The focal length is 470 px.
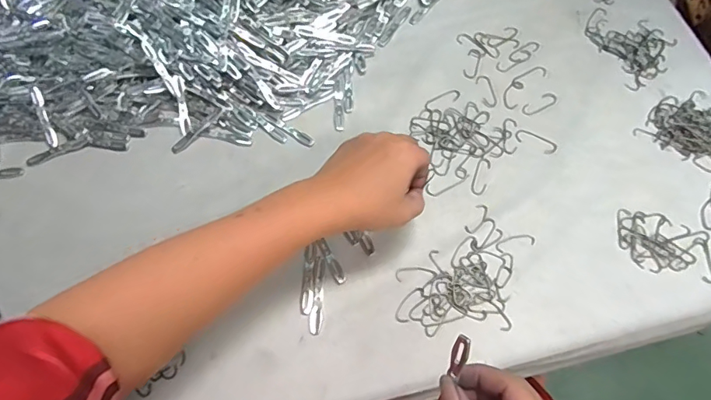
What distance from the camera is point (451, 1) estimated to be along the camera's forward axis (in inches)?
23.01

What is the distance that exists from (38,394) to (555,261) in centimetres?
40.4

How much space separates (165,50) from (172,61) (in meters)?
0.016

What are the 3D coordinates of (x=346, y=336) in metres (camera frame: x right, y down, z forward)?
(-0.008, 0.121, 0.414)

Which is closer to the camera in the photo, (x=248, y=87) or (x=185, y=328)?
(x=185, y=328)

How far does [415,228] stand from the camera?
455 mm

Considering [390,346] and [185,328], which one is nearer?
[185,328]

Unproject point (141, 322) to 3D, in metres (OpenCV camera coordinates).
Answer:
(-0.138, 0.079, 0.302)

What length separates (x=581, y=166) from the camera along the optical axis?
47.7cm

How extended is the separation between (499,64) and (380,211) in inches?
10.96

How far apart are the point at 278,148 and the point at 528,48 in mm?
313

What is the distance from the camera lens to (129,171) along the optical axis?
491 millimetres

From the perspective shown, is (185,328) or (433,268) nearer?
(185,328)

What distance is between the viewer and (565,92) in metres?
0.518

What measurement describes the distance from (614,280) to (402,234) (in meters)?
0.197

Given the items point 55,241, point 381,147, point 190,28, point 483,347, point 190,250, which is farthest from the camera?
point 190,28

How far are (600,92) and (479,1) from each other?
187mm

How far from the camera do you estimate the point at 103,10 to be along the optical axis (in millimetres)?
545

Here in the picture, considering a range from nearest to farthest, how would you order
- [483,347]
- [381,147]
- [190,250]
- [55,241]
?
[190,250] → [381,147] → [483,347] → [55,241]

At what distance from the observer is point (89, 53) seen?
20.64 inches

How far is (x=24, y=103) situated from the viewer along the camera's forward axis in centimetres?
50.7

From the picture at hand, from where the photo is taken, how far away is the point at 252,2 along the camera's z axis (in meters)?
0.529

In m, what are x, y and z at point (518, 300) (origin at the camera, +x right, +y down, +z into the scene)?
(0.147, 0.091, 0.422)
